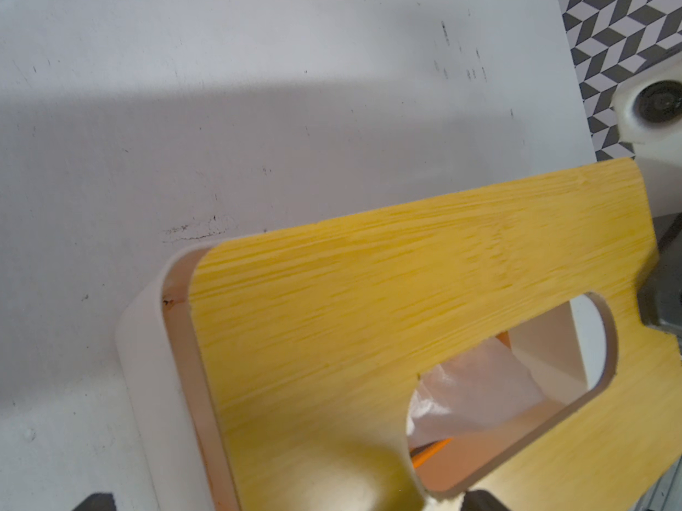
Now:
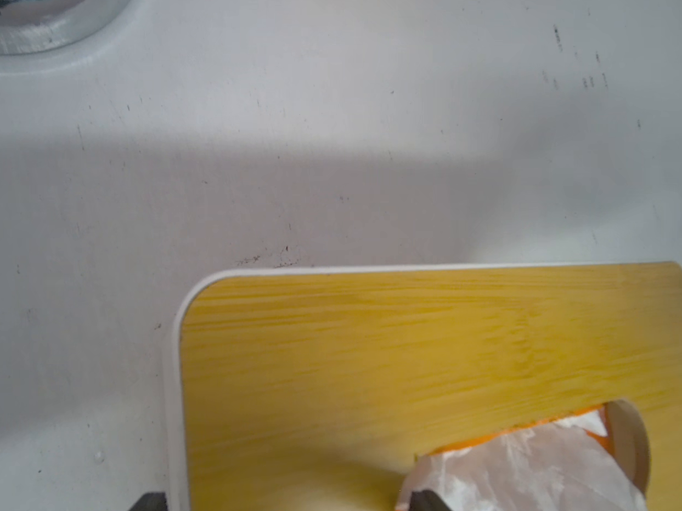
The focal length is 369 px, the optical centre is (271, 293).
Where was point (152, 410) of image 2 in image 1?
[85, 382]
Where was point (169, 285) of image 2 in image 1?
[95, 256]
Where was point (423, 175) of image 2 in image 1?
[337, 149]
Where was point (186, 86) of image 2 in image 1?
[99, 52]
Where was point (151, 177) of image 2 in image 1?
[67, 144]
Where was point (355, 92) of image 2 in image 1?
[271, 69]
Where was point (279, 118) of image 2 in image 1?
[198, 90]
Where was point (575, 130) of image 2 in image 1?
[462, 112]
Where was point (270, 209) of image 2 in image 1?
[196, 178]
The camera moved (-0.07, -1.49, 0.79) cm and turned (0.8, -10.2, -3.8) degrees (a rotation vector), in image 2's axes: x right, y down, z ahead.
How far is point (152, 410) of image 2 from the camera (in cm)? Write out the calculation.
Match in image 1: (85, 382)
Lens distortion: small
With the camera's turn undone = (85, 382) rotated by (-0.8, 10.2, 3.8) degrees = (156, 371)
Parallax in y = 371 - 410 = -39 px
Pixels from centre = 371 - 293 = 78 px
Depth = (focal length · move down - pixels from centre · move ahead) / parallax = (369 · (-1.49) - 78 · 0.79) / (-39) = (-549.81 - 61.62) / (-39) = -611.43 / (-39) = 15.7 cm
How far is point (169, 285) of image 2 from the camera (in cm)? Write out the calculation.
Match in image 1: (95, 256)
Lens distortion: small
With the camera's turn undone = (95, 256) rotated by (-0.8, 10.2, 3.8) degrees = (173, 255)
Parallax in y = 255 - 285 = -30 px
Pixels from centre = 255 - 293 = -38 px
Depth = (focal length · move down - pixels from centre · move ahead) / parallax = (369 · (-1.49) - (-38) · 0.79) / (-30) = (-549.81 - (-30.02)) / (-30) = -519.79 / (-30) = 17.3 cm
